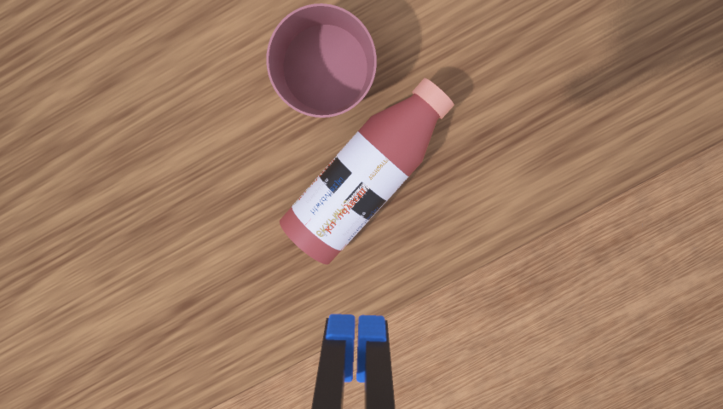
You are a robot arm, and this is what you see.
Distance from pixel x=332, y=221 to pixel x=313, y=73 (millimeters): 116
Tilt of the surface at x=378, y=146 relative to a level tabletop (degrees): 20
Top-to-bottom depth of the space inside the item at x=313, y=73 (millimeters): 53
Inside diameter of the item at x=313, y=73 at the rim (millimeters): 70
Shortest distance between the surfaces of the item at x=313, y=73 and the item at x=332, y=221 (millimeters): 15
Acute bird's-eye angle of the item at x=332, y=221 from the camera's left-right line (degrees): 48
